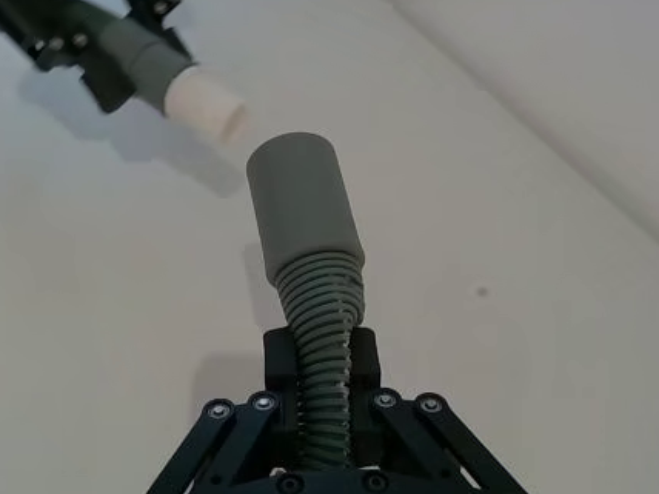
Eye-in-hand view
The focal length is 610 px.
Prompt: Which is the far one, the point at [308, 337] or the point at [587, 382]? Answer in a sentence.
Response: Of the point at [308, 337] and the point at [587, 382], the one with the larger depth is the point at [587, 382].

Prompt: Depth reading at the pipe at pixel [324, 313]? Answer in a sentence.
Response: The estimated depth of the pipe at pixel [324, 313] from the camera is 6.6 inches.

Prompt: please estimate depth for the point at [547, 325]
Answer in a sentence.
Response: The scene depth at the point at [547, 325] is 13.3 inches.

